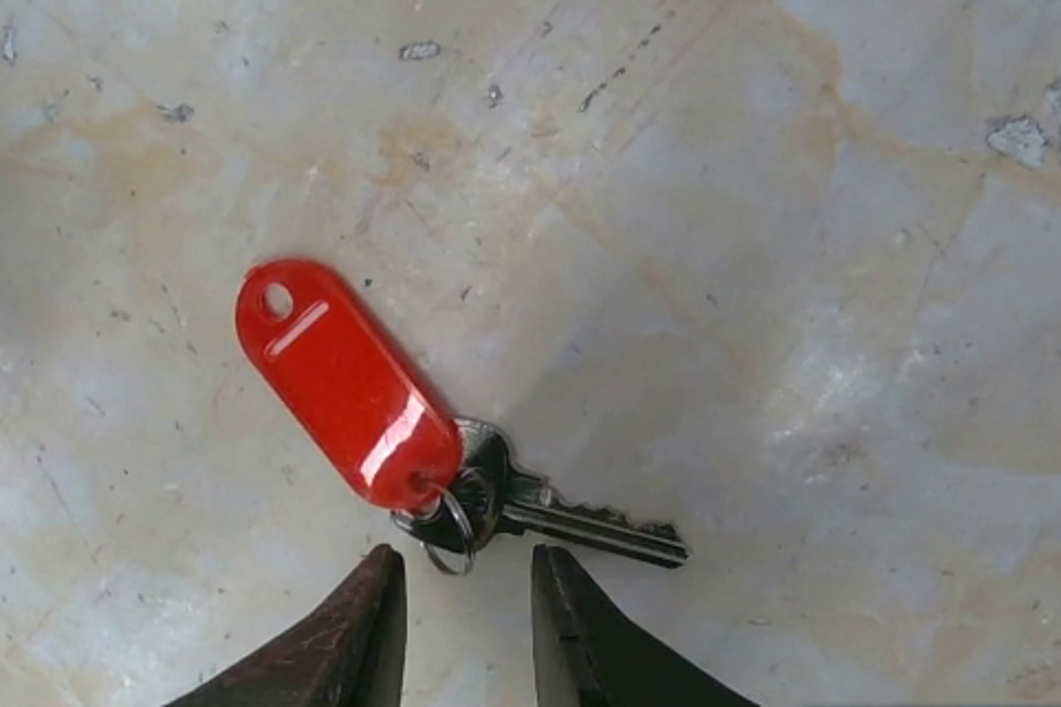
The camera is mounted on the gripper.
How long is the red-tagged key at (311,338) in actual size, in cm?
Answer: 4.9 cm
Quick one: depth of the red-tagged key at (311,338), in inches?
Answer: 5.8 in
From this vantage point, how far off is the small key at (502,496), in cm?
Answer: 15.0 cm
